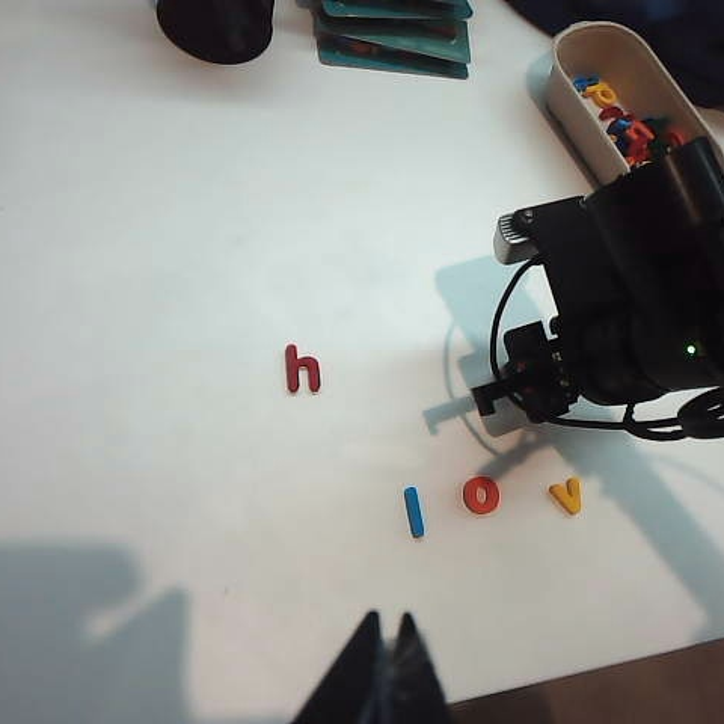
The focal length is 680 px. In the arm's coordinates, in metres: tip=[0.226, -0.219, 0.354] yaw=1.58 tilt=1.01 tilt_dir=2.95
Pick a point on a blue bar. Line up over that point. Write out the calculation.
Blue bar: pixel (414, 509)
Going straight down, the gripper lands at: (241, 691)
Error right in the picture ≈ 0.089 m
Error up in the picture ≈ 0.107 m
Picture right, in the arm's axes = (cos(yaw), sin(yaw)) = (cos(1.58), sin(1.58)) = (-0.009, 1.000)
Picture up, in the arm's axes = (-sin(yaw), cos(yaw)) = (-1.000, -0.009)
Move = error right × picture right + error up × picture up = 0.089 × (-0.009, 1.000) + 0.107 × (-1.000, -0.009) = (-0.108, 0.088) m
New position = tip + move = (0.226, -0.219) + (-0.108, 0.088) = (0.118, -0.131) m
Distance to move = √((-0.108)² + 0.088²) = 0.139 m
Lined up before moving (within 0.02 m)? 0.139 ≥ 0.02, so no
